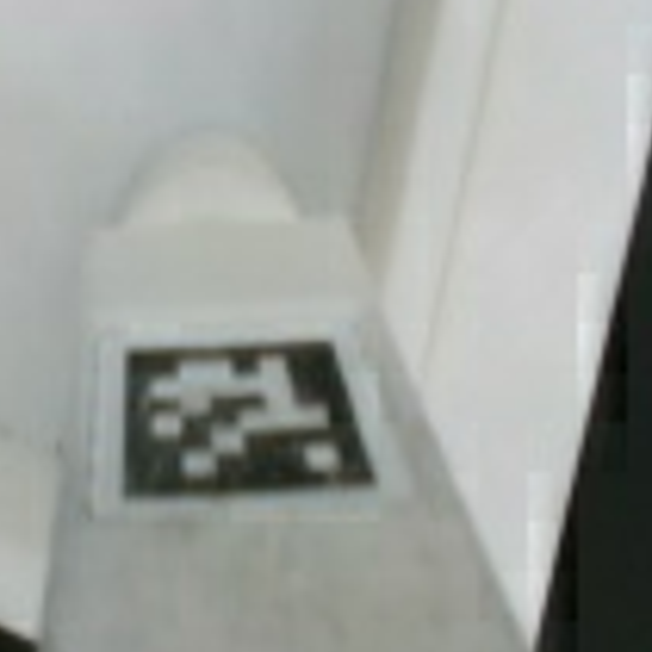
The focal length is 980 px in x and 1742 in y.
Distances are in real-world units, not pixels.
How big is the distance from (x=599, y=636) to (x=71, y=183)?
9.5 cm

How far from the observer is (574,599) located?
166 millimetres

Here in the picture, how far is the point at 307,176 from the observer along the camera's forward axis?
15.1cm

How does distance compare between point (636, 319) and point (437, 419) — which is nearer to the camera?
point (437, 419)

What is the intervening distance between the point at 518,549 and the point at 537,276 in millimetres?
21

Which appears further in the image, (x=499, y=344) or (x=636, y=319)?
(x=636, y=319)

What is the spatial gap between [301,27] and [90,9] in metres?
0.032

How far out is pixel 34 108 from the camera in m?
0.145

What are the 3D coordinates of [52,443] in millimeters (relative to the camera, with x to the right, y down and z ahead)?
(-43, 11, 152)

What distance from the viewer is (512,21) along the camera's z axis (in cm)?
12.5

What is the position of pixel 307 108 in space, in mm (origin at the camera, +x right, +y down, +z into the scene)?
(-3, -18, 150)

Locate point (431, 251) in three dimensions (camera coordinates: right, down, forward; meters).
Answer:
(0.013, -0.005, 0.127)

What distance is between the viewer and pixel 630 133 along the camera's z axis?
127 millimetres

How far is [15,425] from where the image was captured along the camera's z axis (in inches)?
5.94

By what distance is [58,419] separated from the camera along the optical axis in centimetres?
15.2

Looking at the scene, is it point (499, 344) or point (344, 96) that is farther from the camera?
point (344, 96)

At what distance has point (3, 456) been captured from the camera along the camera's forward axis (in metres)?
0.146

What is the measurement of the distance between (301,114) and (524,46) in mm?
37

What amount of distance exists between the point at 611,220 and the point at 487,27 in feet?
0.068

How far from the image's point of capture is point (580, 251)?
0.129m
